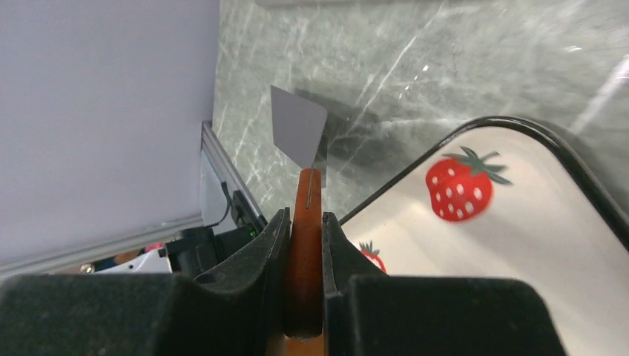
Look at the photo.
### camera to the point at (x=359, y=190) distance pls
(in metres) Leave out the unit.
0.315

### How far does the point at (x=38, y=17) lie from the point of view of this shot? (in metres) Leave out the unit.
0.429

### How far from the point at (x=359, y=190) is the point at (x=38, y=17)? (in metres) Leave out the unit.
0.489

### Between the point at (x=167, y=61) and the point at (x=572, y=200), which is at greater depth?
point at (x=167, y=61)

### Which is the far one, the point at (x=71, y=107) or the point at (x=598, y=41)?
point at (x=71, y=107)

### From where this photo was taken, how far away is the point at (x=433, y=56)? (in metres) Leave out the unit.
0.225

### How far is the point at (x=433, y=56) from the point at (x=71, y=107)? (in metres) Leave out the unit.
0.570

